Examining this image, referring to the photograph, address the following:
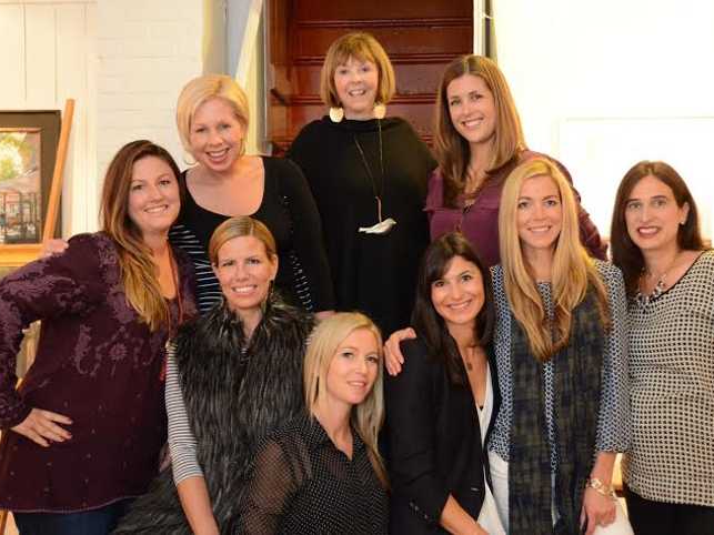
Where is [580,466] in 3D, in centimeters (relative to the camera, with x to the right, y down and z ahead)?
(55, 49, 226)

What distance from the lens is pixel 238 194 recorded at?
259 centimetres

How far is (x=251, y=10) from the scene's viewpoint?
413cm

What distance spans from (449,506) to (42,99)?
3922 mm

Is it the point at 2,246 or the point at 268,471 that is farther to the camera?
the point at 2,246

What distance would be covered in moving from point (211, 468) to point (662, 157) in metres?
2.79

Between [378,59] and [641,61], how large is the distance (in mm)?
1820

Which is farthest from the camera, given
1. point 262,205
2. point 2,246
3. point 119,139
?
point 2,246

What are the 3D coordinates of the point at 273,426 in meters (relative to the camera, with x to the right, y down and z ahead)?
(-0.20, 0.39, 2.22)

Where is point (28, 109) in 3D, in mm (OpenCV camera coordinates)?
(-1854, -893, 5194)

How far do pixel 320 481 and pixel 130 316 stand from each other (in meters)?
0.61

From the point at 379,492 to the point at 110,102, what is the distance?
2.30 m

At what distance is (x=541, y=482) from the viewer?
2229mm

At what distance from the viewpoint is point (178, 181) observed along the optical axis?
2469 mm

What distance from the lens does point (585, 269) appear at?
7.53 feet

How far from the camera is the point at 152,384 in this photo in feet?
7.54

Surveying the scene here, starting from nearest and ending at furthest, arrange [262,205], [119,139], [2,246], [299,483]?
1. [299,483]
2. [262,205]
3. [119,139]
4. [2,246]

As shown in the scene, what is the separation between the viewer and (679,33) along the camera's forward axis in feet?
13.6

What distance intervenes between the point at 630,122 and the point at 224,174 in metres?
2.30

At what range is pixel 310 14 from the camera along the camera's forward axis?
5088mm

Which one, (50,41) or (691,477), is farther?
(50,41)

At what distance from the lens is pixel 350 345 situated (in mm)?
2258
